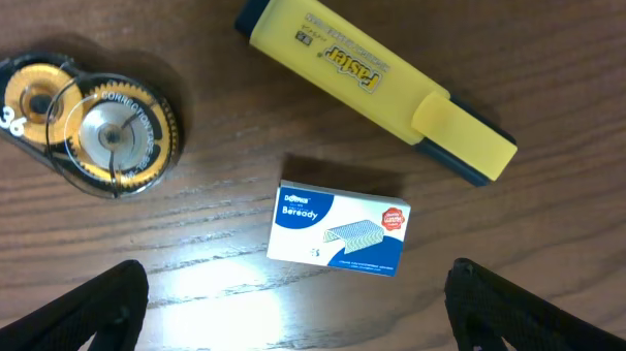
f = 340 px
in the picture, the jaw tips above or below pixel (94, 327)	above
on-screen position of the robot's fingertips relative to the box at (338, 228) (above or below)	below
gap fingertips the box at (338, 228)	1.6 in
